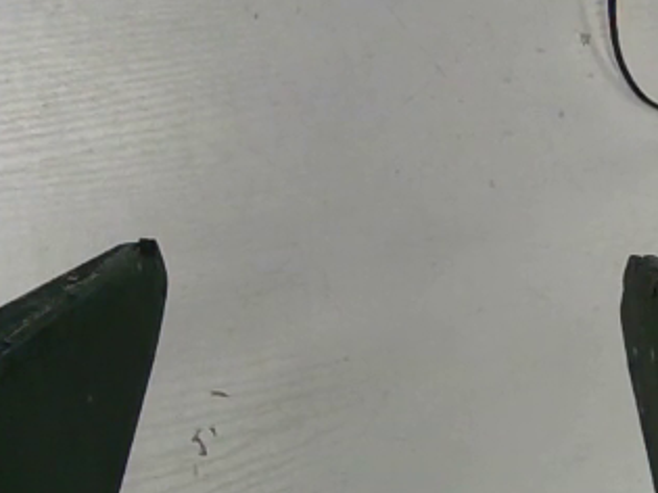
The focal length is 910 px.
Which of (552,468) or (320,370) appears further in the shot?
(552,468)

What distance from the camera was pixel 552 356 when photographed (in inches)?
13.13

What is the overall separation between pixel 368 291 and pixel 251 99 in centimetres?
7.6

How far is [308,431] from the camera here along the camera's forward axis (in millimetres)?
310

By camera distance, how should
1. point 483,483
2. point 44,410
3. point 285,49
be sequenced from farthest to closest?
point 483,483 → point 285,49 → point 44,410

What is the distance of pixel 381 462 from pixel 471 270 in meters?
0.073

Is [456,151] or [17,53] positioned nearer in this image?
[17,53]

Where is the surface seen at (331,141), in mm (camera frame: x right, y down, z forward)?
(1, -36, 309)

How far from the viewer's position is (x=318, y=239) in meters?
0.309

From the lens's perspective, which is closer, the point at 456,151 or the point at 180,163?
the point at 180,163

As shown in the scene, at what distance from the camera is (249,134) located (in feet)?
0.991

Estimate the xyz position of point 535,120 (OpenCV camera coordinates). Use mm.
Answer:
(77, -47, 330)

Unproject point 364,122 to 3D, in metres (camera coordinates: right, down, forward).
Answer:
(0.013, -0.043, 0.312)

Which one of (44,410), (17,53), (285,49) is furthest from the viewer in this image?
(285,49)

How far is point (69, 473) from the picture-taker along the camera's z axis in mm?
120

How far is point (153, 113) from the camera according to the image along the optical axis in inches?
11.57

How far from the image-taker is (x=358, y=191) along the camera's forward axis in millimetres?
312

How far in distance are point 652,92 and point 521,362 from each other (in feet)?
0.387

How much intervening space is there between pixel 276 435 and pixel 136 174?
0.097 meters

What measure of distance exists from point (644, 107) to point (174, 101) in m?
0.179

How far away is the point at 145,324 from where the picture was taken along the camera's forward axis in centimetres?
14.8

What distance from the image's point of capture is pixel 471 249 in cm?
32.4

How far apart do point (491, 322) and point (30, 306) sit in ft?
0.754
